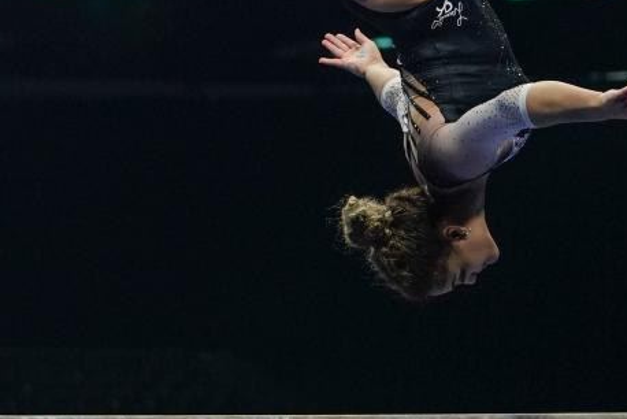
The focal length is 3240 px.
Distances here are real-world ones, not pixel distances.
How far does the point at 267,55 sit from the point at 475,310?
10.5ft

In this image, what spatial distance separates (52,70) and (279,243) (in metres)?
2.87

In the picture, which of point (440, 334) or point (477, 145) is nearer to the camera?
point (477, 145)

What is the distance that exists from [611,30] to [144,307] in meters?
6.38

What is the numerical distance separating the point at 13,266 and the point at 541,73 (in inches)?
218

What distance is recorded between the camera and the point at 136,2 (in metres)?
26.4

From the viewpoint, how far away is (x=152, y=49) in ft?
95.0

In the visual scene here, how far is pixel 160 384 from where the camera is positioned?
99.4ft

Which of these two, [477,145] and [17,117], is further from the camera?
[17,117]

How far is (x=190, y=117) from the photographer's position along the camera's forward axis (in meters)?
31.8

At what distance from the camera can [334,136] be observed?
1243 inches

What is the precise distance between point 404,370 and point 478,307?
3.01 feet

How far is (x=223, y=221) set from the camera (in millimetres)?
31606

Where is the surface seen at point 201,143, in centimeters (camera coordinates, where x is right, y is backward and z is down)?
(-109, -3165, -65)

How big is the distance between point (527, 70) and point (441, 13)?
806 inches

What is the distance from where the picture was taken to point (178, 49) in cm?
2905

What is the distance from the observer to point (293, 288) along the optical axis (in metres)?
31.3

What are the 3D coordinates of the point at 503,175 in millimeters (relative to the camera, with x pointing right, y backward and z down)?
(1782, -30467, -315)

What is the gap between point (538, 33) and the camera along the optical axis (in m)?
27.3

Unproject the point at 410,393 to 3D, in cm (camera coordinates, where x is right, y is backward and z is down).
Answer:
(90, -3016, 171)
